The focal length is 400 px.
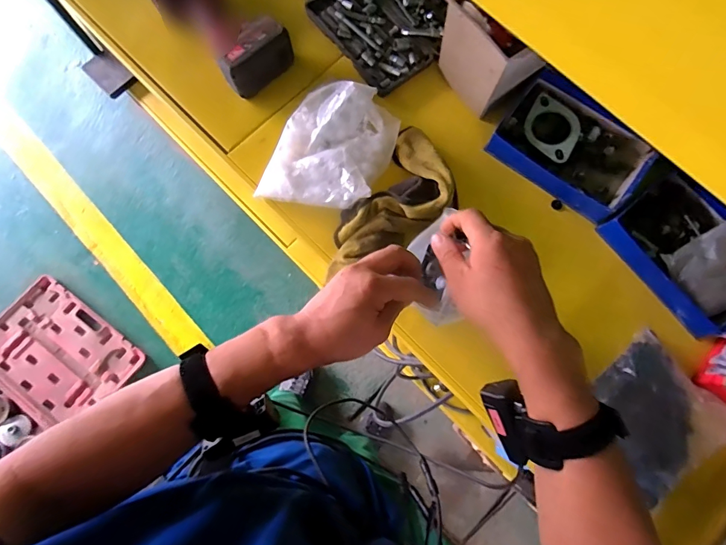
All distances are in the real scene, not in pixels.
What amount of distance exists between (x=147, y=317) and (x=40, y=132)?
32.71 inches

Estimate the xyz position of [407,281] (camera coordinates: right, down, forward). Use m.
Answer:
(0.042, 0.008, 0.375)

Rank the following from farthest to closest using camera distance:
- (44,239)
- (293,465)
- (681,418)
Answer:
(44,239)
(681,418)
(293,465)

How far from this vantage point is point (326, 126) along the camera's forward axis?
0.635 m

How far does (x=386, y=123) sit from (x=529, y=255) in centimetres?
37.1

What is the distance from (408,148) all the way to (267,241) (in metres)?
0.887

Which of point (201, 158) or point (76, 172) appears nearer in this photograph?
point (201, 158)

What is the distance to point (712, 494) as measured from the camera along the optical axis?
55.7 cm

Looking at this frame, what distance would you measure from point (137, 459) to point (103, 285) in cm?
131.5

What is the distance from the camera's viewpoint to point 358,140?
2.139 feet

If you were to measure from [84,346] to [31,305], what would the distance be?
0.216 metres

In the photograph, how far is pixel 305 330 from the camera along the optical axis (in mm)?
351

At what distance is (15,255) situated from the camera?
139.8cm

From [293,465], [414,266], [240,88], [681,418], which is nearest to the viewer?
[414,266]

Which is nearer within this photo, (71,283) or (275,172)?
(275,172)

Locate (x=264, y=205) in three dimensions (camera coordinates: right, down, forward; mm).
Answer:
(-306, -209, 1250)

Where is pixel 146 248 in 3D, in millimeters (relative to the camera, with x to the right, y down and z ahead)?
(-770, -87, 1427)

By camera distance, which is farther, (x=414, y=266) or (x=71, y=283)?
(x=71, y=283)

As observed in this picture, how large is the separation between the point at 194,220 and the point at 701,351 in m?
1.454

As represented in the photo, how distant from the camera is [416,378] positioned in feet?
3.676

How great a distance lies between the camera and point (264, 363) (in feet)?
1.091

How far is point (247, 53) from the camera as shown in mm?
607

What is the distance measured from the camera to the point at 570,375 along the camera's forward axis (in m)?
0.307
